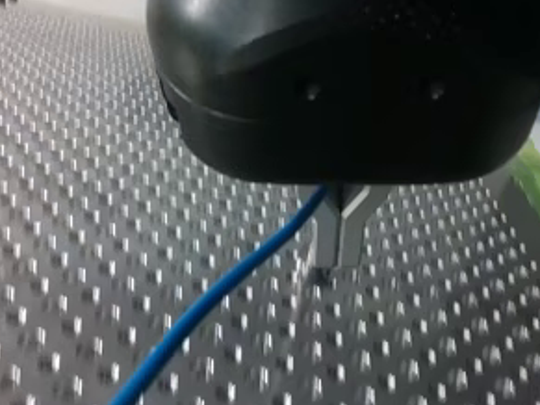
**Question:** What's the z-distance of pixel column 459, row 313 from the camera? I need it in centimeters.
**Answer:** About 26.3 cm.

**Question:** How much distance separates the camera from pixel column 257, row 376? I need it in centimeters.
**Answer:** About 20.4 cm.

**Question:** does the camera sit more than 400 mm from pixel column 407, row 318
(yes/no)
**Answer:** No.

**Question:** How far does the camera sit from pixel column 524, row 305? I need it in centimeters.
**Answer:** About 28.0 cm.

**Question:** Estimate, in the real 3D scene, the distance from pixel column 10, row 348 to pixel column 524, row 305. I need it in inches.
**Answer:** About 9.2 in.

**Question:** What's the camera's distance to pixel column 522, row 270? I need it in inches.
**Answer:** About 12.3 in.

